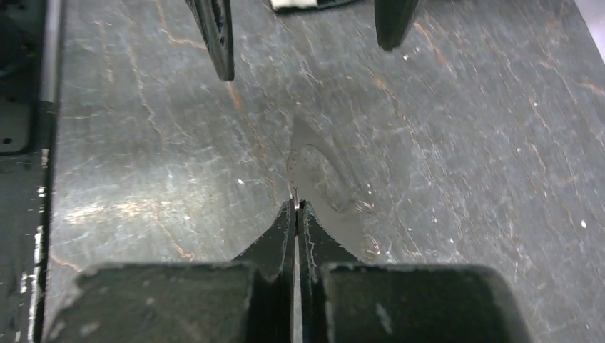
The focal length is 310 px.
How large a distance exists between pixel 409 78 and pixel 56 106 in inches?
14.80

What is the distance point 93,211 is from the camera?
10.47 inches

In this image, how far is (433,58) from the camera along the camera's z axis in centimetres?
39.0

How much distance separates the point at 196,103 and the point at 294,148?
10.9 centimetres

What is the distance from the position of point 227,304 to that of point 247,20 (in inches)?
14.87

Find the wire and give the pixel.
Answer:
[296, 203]

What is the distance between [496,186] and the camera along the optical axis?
0.351m

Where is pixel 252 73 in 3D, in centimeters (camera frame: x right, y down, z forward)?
(-5.2, -10.8, 33.5)

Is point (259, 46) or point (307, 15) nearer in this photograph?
point (259, 46)

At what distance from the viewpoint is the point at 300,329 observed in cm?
6.0

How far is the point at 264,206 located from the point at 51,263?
179mm

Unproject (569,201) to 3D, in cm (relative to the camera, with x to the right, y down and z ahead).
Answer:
(32.0, 3.5, 36.5)

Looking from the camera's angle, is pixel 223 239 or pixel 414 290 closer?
pixel 414 290

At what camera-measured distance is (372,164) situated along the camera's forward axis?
0.330 metres

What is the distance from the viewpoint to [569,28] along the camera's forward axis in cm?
45.7

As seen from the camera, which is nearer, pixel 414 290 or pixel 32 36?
pixel 414 290

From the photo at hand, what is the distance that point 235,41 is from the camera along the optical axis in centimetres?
34.3

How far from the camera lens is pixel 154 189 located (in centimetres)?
28.1
